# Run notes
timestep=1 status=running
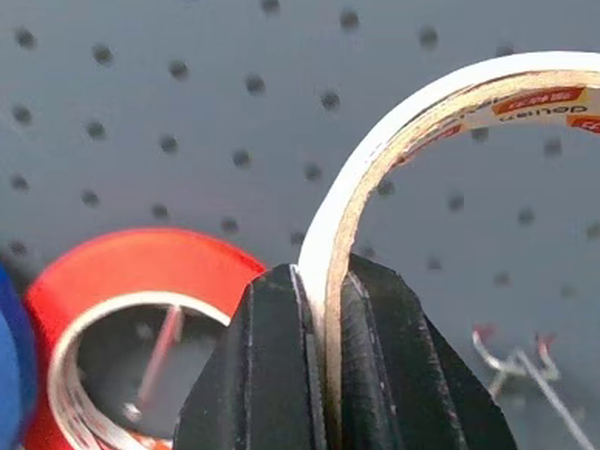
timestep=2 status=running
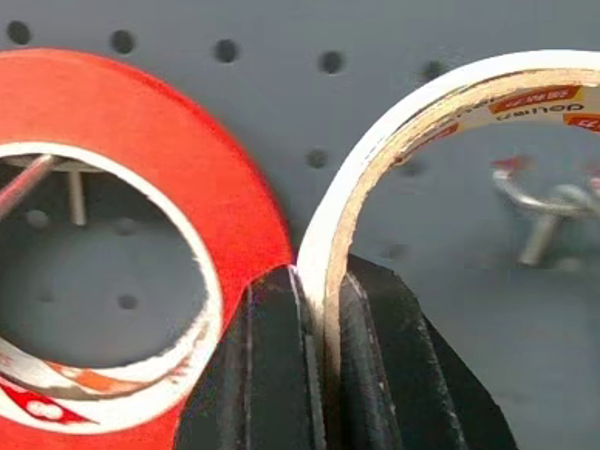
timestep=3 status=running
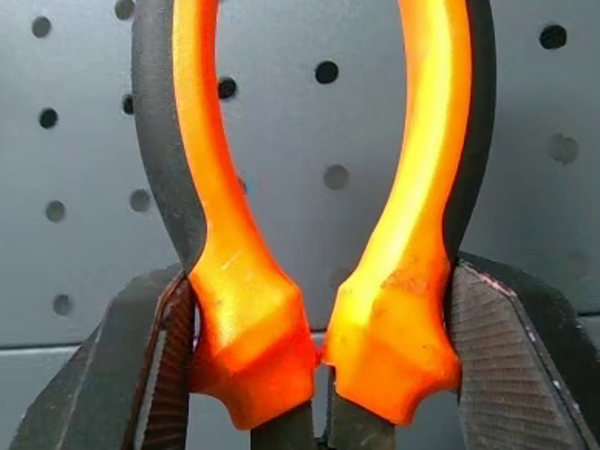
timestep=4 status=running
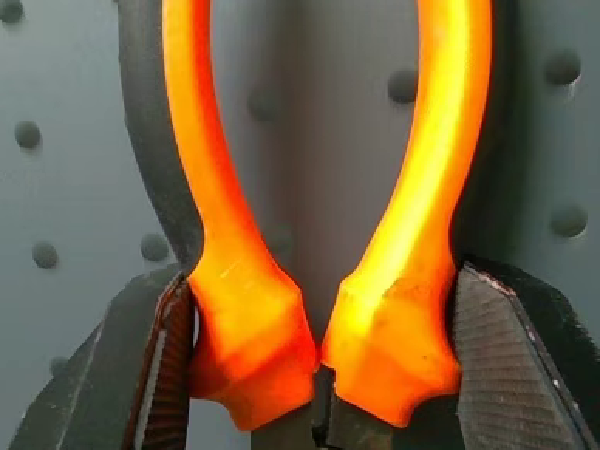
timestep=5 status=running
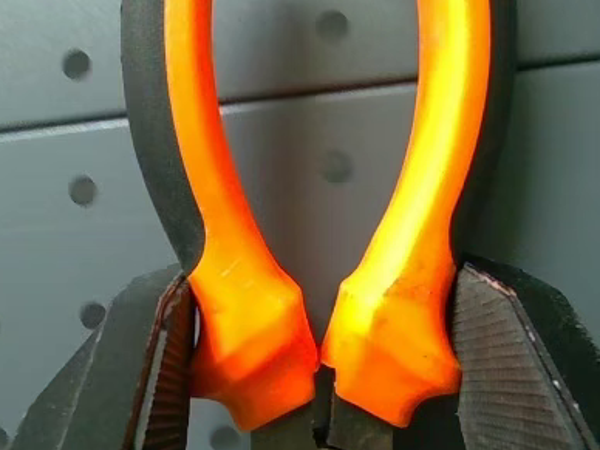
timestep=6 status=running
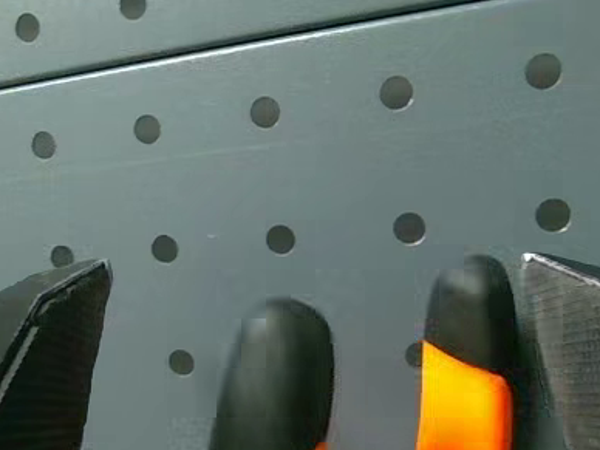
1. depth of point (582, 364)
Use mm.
87
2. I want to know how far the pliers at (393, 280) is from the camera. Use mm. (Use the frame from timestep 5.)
85
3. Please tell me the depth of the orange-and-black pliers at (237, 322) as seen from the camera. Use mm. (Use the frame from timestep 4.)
85
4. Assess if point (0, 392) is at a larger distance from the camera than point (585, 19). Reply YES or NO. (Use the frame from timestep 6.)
NO.
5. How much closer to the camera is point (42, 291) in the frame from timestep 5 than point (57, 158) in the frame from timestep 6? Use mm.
34
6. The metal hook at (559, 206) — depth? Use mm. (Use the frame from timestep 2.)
150
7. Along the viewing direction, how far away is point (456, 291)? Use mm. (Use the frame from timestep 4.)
92
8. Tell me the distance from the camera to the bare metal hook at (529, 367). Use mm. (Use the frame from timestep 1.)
220
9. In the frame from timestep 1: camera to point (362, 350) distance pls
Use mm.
73
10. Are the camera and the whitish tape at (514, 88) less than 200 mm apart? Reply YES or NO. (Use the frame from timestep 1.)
YES.
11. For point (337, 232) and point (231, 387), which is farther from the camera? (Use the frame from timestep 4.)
point (337, 232)
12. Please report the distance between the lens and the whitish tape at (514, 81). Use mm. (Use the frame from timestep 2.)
89
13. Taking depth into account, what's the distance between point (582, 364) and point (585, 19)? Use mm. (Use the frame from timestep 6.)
76
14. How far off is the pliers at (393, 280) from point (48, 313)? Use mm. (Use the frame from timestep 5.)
72
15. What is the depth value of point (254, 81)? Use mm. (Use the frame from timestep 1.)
188
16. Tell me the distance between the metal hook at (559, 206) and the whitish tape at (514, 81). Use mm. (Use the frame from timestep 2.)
71
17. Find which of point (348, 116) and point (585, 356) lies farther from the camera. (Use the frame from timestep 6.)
point (348, 116)
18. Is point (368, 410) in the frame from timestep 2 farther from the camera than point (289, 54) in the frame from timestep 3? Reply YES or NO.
NO.
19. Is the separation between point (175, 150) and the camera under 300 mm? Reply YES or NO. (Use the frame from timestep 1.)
YES.
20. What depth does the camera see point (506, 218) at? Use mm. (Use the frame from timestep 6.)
134
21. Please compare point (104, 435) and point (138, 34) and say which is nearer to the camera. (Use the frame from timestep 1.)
point (138, 34)
